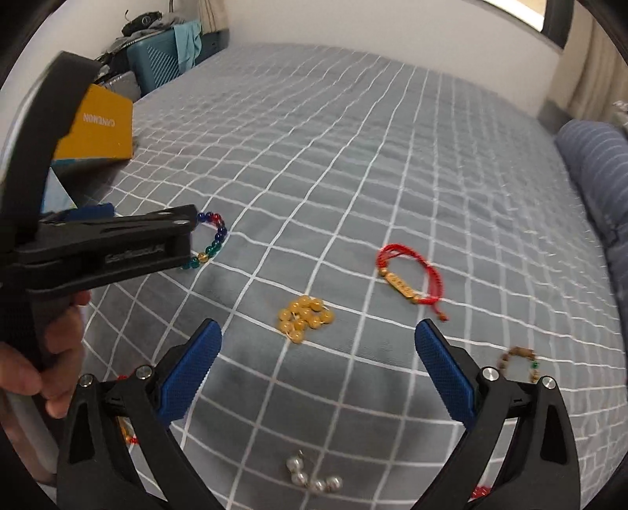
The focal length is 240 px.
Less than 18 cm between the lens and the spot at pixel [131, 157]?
no
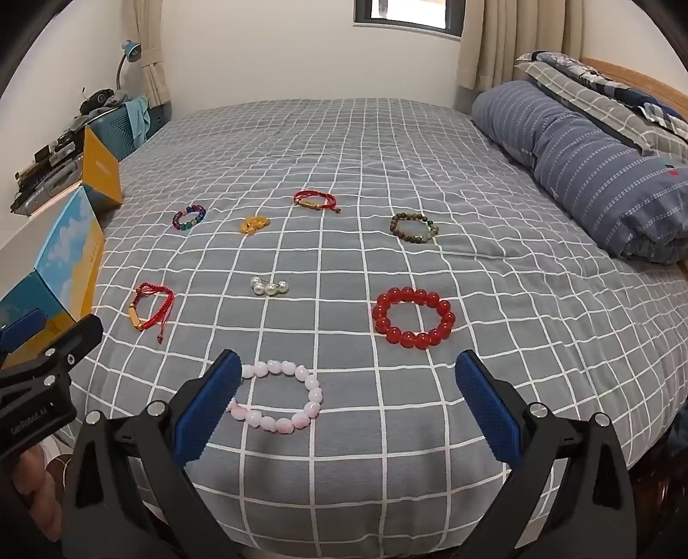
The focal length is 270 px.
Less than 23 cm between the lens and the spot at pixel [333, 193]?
no
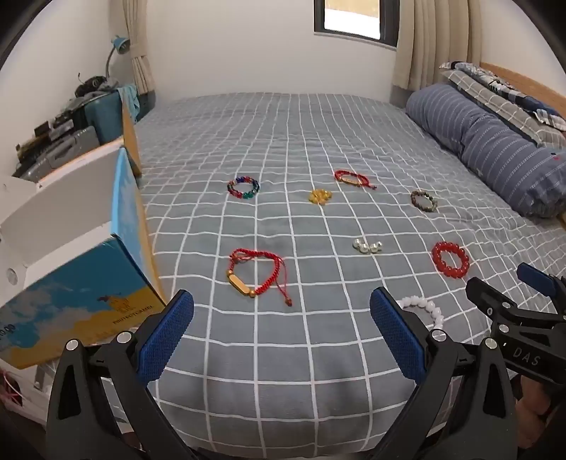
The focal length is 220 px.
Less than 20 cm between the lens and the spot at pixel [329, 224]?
no
